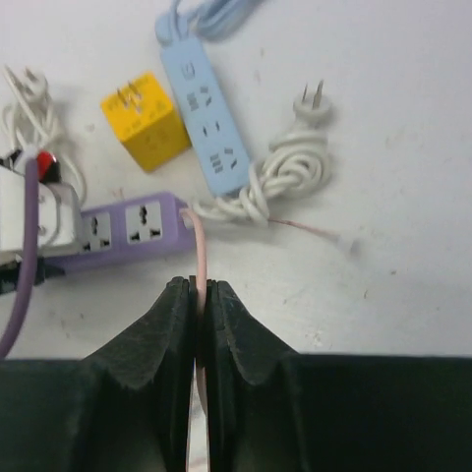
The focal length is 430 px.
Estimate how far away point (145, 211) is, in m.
0.394
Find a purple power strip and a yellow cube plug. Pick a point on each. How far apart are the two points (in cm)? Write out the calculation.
Purple power strip: at (136, 230), depth: about 38.6 cm
Yellow cube plug: at (139, 108), depth: about 39.6 cm
Gap in the image plane: about 11.3 cm
Depth gap = 39.6 - 38.6 = 1.0 cm
Total distance = sqrt(gap in the image plane^2 + depth gap^2) = sqrt(11.3^2 + 1.0^2) = 11.3 cm
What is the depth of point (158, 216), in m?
0.385
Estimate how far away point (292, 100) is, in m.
0.430
